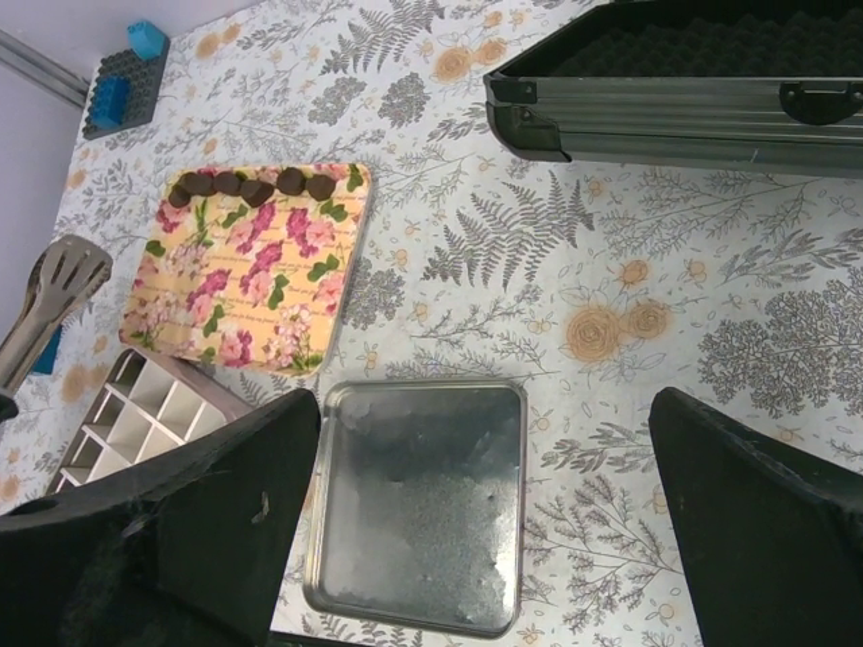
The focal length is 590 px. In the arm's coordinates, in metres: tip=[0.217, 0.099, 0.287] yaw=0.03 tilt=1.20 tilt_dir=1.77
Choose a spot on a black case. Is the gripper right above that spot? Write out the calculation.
Black case: at (793, 86)
Where the gripper would land: (653, 467)
Gap right in the picture ~ 0.098 m
Gap up in the picture ~ 0.145 m
Picture right, in the arm's axes = (cos(yaw), sin(yaw)) = (cos(0.03), sin(0.03)) = (1.000, 0.030)
Picture up, in the arm's axes = (-sin(yaw), cos(yaw)) = (-0.030, 1.000)
Move = gap right * picture right + gap up * picture up = 0.098 * (1.000, 0.030) + 0.145 * (-0.030, 1.000) = (0.094, 0.148) m
Goal = tip + move = (0.217, 0.099) + (0.094, 0.148) = (0.311, 0.247) m
Distance to move = sqrt(0.094**2 + 0.148**2) = 0.175 m
Lined up (within 0.02 m)? 0.175 >= 0.02, so no
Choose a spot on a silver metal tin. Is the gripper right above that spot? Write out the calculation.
Silver metal tin: at (415, 529)
Where the gripper would land: (653, 467)
Gap right in the picture ~ -0.185 m
Gap up in the picture ~ -0.042 m
Picture right, in the arm's axes = (cos(yaw), sin(yaw)) = (cos(0.03), sin(0.03)) = (1.000, 0.030)
Picture up, in the arm's axes = (-sin(yaw), cos(yaw)) = (-0.030, 1.000)
Move = gap right * picture right + gap up * picture up = -0.185 * (1.000, 0.030) + (-0.042) * (-0.030, 1.000) = (-0.184, -0.048) m
Goal = tip + move = (0.217, 0.099) + (-0.184, -0.048) = (0.033, 0.051) m
Distance to move = sqrt((-0.184)**2 + (-0.048)**2) = 0.190 m
Lined up (within 0.02 m)? 0.190 >= 0.02, so no
